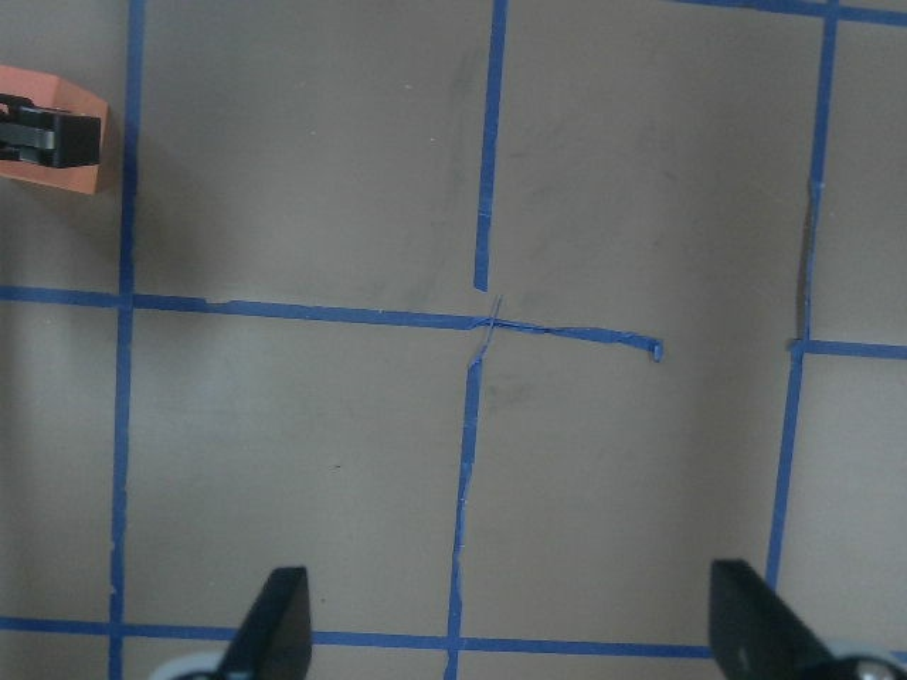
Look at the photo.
Prompt: Tell me how far the end effector's fingertips are from the orange block @ (48, 91). [millimetres]
Response: 387mm.

